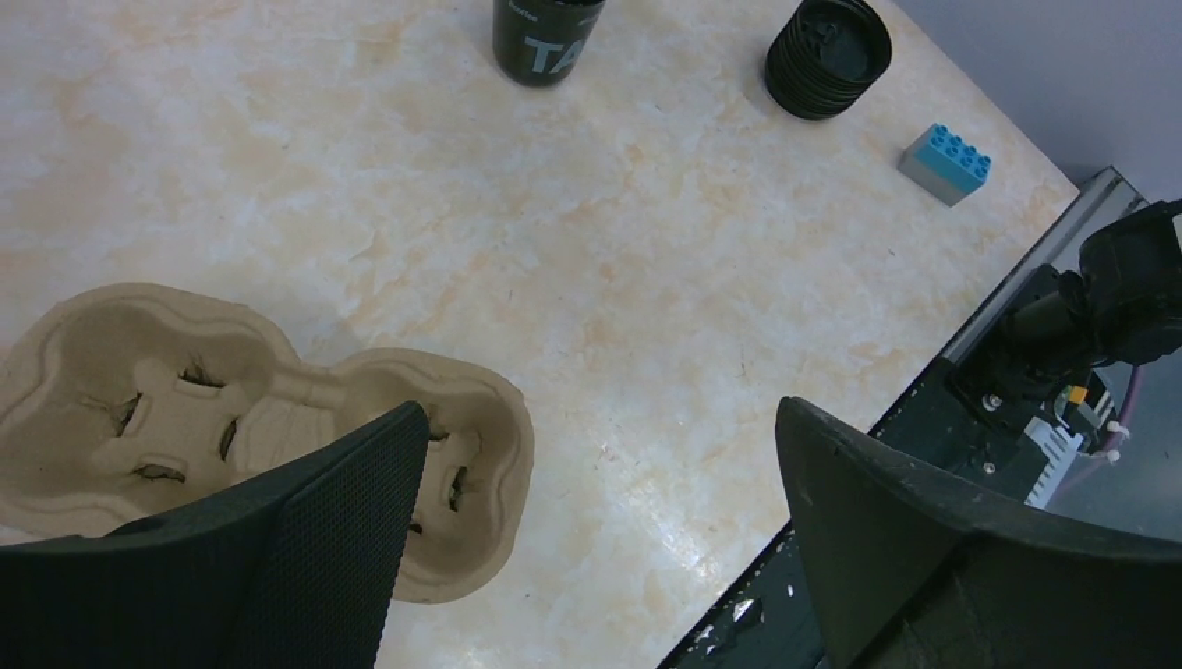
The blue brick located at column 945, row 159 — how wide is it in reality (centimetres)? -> 7.0
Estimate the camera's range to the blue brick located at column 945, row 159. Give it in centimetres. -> 53.5
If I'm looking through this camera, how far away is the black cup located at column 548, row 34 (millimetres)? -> 415
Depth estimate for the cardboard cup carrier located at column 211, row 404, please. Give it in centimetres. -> 28.8
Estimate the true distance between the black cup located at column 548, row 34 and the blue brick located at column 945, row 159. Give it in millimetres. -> 369
